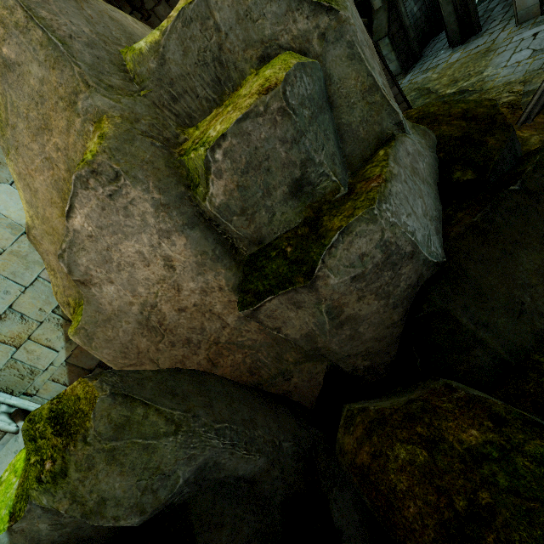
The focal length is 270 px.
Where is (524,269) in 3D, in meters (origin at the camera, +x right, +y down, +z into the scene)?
(3.10, -0.03, 3.34)

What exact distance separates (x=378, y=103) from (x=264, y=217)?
6.80 feet

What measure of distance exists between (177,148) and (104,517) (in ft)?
12.1

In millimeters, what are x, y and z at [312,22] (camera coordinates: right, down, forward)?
(460, -2841, 3098)

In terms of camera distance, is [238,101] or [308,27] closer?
[238,101]

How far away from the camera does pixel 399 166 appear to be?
3135mm

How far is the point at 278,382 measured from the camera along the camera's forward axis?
4020 mm

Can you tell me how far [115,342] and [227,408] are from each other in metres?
1.80

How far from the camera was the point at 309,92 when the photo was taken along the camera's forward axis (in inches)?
111

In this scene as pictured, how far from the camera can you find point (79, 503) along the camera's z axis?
2229mm

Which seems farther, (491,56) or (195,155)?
(491,56)

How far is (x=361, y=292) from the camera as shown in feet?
9.68

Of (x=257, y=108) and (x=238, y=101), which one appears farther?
(x=238, y=101)

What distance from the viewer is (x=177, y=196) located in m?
3.05

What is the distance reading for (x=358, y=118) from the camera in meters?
3.42

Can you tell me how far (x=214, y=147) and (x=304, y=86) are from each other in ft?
3.65

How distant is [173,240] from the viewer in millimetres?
3082

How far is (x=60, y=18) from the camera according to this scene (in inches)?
116

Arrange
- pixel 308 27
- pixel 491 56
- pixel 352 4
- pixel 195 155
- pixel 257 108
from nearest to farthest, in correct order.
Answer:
pixel 257 108 → pixel 195 155 → pixel 308 27 → pixel 352 4 → pixel 491 56

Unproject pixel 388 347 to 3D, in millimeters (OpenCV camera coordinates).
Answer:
(1580, 1017, 3678)

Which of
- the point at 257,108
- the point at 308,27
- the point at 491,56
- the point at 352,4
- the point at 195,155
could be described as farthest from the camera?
the point at 491,56

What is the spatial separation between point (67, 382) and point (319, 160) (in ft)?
22.0

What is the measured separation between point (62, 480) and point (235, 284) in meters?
2.31
